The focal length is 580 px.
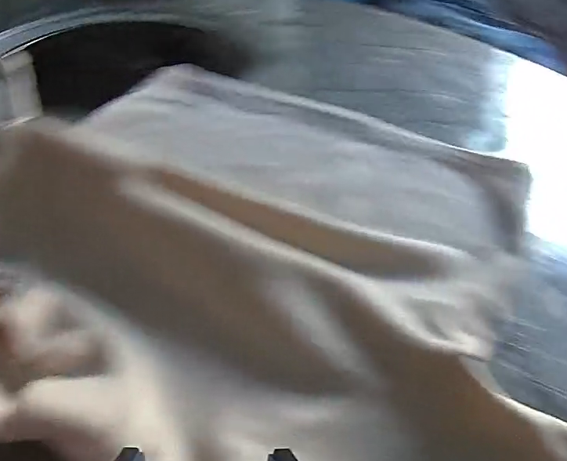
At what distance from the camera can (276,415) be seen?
0.678 feet

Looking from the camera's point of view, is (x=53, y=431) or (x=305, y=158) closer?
(x=53, y=431)

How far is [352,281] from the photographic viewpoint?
240 mm

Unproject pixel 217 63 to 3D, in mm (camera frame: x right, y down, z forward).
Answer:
(-55, -149, 499)

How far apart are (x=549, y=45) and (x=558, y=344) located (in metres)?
1.700

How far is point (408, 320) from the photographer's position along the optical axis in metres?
0.240

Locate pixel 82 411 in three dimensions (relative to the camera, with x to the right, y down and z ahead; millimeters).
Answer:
(-68, 61, 183)

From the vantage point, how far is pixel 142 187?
0.840 feet

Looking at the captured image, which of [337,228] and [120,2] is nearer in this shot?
[337,228]

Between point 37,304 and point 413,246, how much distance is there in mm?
180

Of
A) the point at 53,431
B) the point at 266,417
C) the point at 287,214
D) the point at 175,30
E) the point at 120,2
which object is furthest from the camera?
the point at 120,2

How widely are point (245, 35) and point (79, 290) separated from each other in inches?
15.51

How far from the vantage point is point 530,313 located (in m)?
0.288

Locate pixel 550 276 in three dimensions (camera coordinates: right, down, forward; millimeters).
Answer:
(157, 22, 316)

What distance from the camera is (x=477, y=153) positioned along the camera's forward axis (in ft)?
1.297

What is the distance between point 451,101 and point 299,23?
0.208m

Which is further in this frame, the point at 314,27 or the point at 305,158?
the point at 314,27

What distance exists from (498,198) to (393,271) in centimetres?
12.4

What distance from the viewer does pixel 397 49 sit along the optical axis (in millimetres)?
583

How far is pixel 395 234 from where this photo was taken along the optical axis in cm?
31.3

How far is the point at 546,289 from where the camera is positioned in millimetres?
306

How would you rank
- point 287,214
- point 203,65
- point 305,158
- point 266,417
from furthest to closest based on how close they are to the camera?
point 203,65 > point 305,158 > point 287,214 > point 266,417

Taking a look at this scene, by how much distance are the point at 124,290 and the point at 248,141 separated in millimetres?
163
